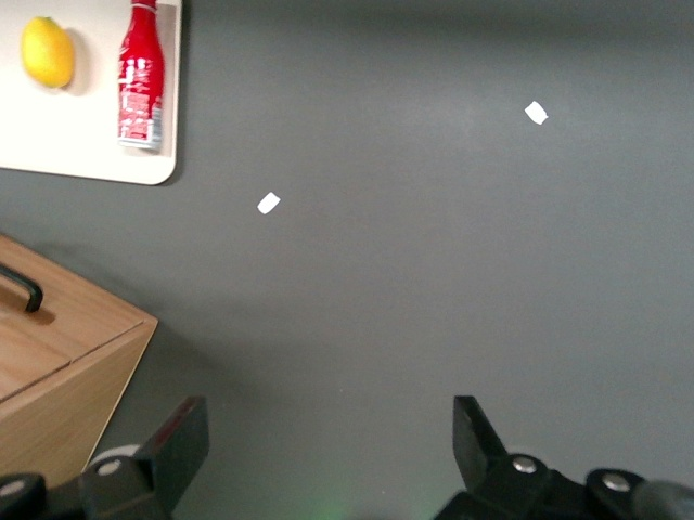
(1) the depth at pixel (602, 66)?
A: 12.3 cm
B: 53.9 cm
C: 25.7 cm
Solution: B
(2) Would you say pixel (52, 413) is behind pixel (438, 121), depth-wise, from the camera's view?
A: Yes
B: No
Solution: B
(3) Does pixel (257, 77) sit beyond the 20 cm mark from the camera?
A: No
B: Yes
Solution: B
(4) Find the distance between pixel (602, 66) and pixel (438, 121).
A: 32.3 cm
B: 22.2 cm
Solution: B
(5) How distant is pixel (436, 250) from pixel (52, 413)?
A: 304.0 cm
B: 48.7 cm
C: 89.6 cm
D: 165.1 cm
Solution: B
